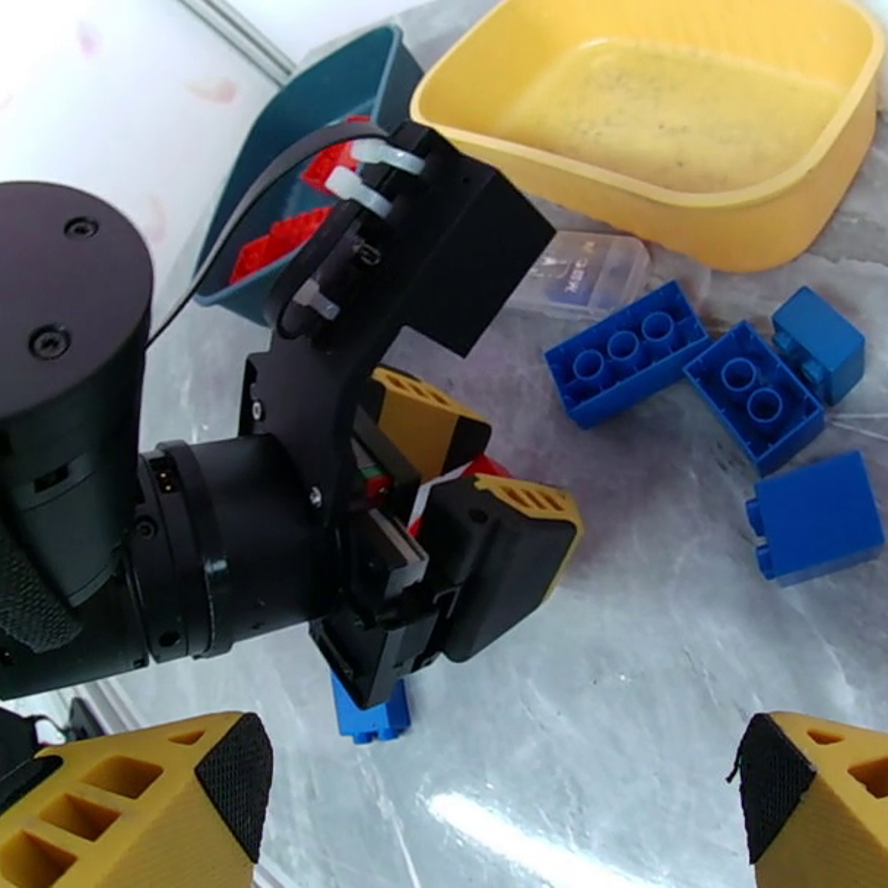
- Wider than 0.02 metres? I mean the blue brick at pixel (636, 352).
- yes
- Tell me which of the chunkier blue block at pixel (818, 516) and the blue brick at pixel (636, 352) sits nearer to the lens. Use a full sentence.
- Of the blue brick at pixel (636, 352) and the chunkier blue block at pixel (818, 516), the one nearer the lens is the chunkier blue block.
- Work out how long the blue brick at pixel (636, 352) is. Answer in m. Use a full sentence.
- The true length of the blue brick at pixel (636, 352), not its pixel size, is 0.063 metres.
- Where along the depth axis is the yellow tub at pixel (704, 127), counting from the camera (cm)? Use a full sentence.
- The yellow tub at pixel (704, 127) is at a depth of 27.7 centimetres.
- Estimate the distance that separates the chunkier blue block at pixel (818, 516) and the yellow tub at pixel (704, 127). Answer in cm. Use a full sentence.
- A string stretched from the chunkier blue block at pixel (818, 516) to the yellow tub at pixel (704, 127) would measure 21.5 centimetres.
